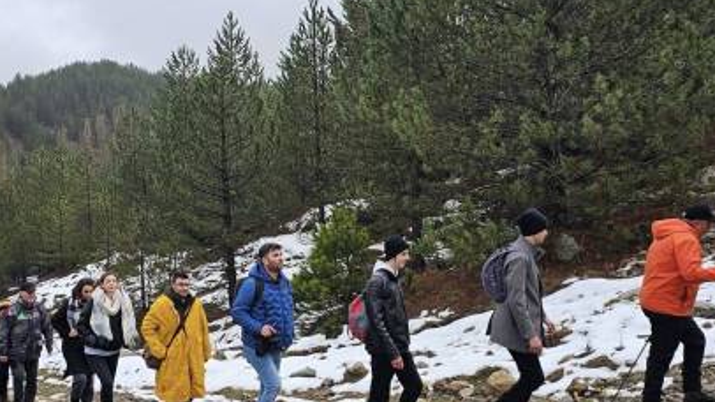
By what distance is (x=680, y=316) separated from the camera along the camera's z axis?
23.2ft

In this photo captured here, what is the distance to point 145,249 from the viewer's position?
1015 inches

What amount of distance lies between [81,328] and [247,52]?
49.8 ft

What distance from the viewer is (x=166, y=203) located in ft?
76.1

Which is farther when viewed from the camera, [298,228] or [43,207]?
[43,207]

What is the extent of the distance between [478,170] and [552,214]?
1.67 meters

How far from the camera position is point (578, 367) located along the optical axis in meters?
9.21

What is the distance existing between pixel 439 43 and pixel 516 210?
11.1 feet

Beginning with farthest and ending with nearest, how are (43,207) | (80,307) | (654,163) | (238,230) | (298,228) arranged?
1. (43,207)
2. (298,228)
3. (238,230)
4. (654,163)
5. (80,307)

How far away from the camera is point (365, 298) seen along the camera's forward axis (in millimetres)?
6661

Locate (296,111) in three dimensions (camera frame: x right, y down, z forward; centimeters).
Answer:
(-221, -317, 2625)

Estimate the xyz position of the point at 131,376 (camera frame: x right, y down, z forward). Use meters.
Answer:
(-4.26, 3.29, 13.48)

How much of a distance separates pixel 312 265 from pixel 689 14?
8.54 metres

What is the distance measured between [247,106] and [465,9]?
10.9 m

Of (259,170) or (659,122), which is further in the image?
(259,170)

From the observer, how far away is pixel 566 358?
31.4ft

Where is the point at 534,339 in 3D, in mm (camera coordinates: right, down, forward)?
(1498, 1186, 6458)

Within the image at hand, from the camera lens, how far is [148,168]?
27.1m

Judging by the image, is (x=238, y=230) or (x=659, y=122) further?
(x=238, y=230)

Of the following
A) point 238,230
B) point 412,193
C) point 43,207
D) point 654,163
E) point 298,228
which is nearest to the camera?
point 654,163

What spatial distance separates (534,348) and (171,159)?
18.5 m

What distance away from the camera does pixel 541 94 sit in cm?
1278

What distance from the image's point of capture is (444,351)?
11.2 metres
